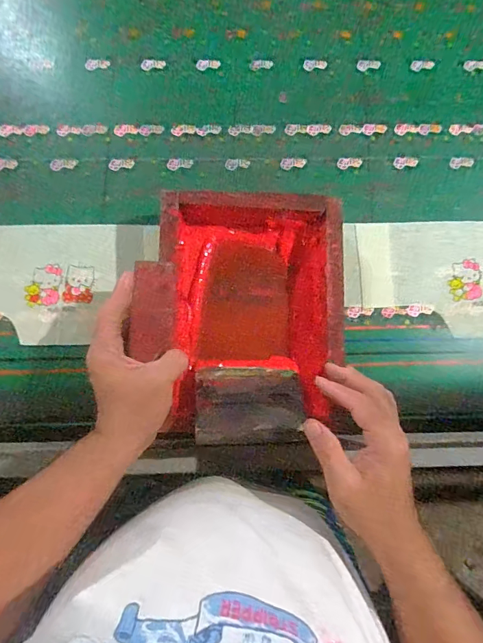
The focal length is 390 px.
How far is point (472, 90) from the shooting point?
558 mm

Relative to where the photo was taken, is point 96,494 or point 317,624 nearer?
point 317,624

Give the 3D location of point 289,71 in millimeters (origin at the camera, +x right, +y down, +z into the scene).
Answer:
(67, -353, 551)

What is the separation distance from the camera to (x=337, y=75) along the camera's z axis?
55.6cm

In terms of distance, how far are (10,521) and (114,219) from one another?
0.355 meters

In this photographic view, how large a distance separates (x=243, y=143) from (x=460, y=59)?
343mm

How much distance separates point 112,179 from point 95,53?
19.9cm

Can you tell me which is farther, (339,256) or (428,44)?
(428,44)

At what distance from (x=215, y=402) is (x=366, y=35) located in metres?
0.564

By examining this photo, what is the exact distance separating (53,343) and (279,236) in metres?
0.301

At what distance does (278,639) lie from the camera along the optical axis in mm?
254

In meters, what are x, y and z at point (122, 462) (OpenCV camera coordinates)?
(-0.116, 0.138, 0.381)

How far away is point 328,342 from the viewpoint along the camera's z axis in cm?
44.0

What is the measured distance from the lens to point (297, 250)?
466 mm

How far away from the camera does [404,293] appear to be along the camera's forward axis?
494mm

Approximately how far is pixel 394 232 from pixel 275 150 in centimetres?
19.3

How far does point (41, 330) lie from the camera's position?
473mm

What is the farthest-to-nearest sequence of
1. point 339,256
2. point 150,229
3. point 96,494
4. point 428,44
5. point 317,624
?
point 428,44
point 150,229
point 339,256
point 96,494
point 317,624

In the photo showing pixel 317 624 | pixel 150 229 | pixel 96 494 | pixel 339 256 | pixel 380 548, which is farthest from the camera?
pixel 150 229

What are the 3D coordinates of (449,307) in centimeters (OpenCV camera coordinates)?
(26.2, -1.8, 49.1)

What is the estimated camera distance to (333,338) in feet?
1.441

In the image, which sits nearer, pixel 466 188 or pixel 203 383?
pixel 203 383

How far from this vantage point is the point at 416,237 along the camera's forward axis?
1.669 feet
